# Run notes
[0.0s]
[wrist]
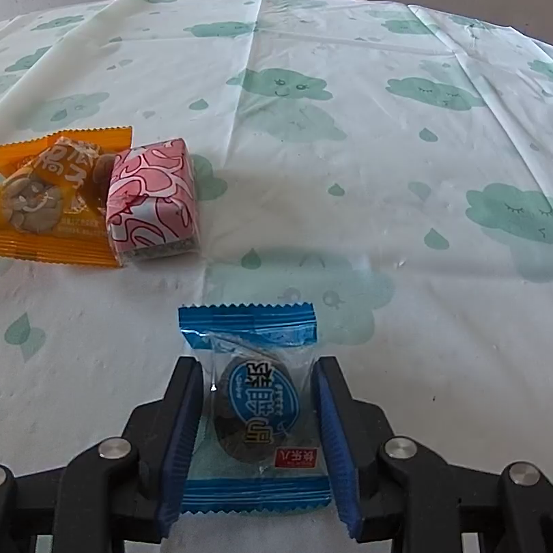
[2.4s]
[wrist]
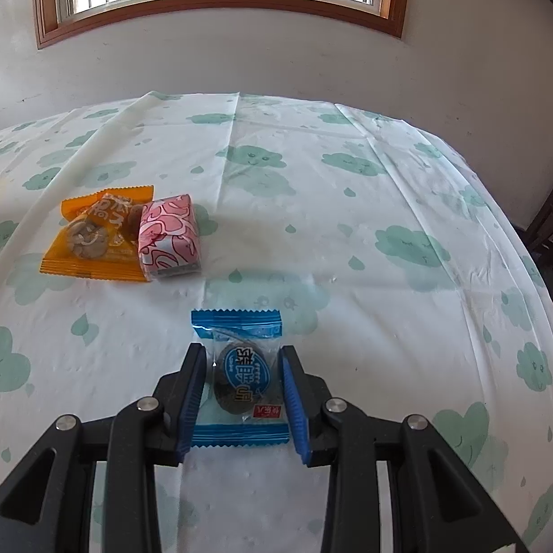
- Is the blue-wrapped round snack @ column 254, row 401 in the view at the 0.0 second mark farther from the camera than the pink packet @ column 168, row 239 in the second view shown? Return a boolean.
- False
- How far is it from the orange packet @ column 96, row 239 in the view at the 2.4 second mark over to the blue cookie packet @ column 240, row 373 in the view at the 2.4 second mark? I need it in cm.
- 11.1 cm
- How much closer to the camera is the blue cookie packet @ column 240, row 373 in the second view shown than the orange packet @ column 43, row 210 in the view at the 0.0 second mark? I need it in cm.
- 4.6 cm
